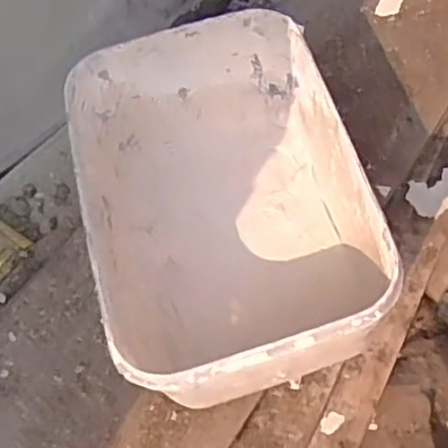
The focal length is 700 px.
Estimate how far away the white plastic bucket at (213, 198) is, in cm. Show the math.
Edge pixels: (169, 28), (270, 388)
True size ≈ 20.4 cm
Size in pixels = √((270 − 169)² + (388 − 28)²) = 374 px
Depth = focal length × true size / size in pixels = 700 × 20.4 / 374 = 38.2 cm
